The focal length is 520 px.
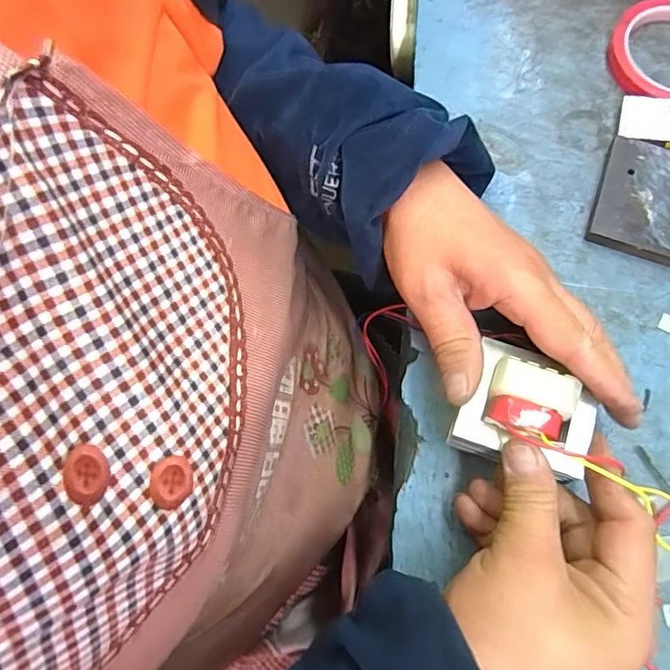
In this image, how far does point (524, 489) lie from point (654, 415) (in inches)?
4.78

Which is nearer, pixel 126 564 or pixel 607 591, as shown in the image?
pixel 126 564

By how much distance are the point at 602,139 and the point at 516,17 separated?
0.418 feet

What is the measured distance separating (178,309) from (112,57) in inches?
3.68

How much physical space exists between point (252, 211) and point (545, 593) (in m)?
0.211

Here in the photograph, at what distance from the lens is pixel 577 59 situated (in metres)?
0.373

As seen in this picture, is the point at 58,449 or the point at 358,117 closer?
the point at 58,449

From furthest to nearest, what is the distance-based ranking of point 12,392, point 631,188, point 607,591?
point 631,188, point 607,591, point 12,392

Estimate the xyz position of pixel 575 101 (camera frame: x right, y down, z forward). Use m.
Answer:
(0.179, -0.173, 0.361)

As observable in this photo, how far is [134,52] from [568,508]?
0.278m

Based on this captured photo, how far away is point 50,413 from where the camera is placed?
0.157 meters

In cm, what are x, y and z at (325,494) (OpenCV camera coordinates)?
(-0.4, 9.6, 32.6)

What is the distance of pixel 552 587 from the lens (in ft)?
0.687

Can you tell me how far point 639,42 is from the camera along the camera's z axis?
37.4cm

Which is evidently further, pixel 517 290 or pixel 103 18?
pixel 517 290

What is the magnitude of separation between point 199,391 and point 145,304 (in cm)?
3.7

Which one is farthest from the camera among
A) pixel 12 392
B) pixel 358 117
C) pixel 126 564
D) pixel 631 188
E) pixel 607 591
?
pixel 631 188

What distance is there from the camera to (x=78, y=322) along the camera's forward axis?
169 millimetres

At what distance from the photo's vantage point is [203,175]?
0.737 ft

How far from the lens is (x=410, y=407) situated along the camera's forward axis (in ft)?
1.033

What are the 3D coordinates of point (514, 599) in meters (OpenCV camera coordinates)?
(0.074, 0.107, 0.209)

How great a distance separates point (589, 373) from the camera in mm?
243

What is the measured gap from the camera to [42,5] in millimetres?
165
